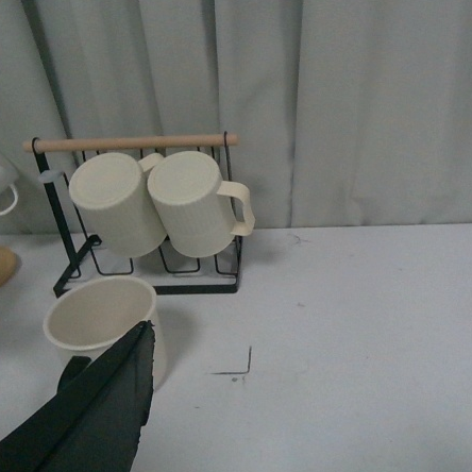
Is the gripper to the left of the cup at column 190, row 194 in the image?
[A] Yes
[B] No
B
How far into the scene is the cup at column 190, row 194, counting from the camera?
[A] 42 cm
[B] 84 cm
A
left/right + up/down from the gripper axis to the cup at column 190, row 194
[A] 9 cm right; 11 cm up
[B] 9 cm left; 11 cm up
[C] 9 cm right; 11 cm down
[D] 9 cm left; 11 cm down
D
